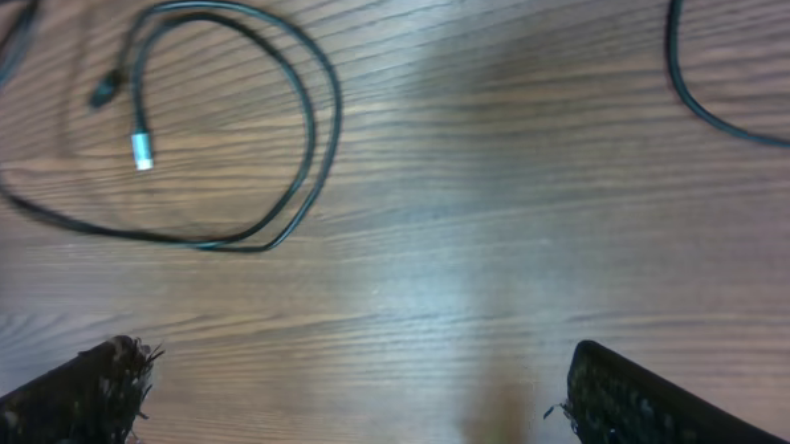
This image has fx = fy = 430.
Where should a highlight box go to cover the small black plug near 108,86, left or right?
left
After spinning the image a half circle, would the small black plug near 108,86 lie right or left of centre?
right
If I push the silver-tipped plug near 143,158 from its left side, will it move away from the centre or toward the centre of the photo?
toward the centre
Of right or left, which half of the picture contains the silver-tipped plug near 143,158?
left
